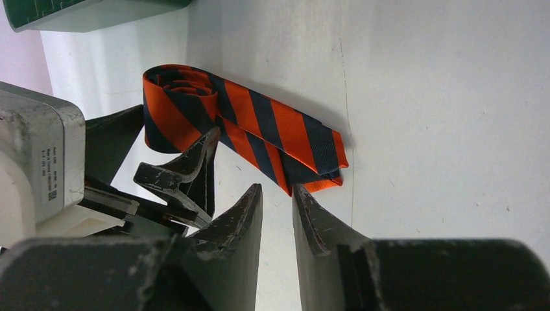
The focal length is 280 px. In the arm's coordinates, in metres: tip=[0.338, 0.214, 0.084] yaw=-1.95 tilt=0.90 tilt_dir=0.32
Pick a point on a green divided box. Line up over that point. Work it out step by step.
Green divided box: pixel (56, 15)
Going straight down, the gripper lands at: (334, 163)
Error right in the picture ≈ -0.260 m
Error up in the picture ≈ 0.123 m
Picture right, in the arm's axes = (cos(yaw), sin(yaw)) = (cos(-1.95), sin(-1.95)) = (-0.370, -0.929)
Picture up, in the arm's axes = (-sin(yaw), cos(yaw)) = (0.929, -0.370)
Move = error right × picture right + error up × picture up = -0.260 × (-0.370, -0.929) + 0.123 × (0.929, -0.370) = (0.210, 0.196) m
Goal = tip + move = (0.338, 0.214) + (0.210, 0.196) = (0.548, 0.410) m
Distance to move = √(0.210² + 0.196²) = 0.287 m
Lined up to begin with (within 0.02 m)? 0.287 ≥ 0.02, so no
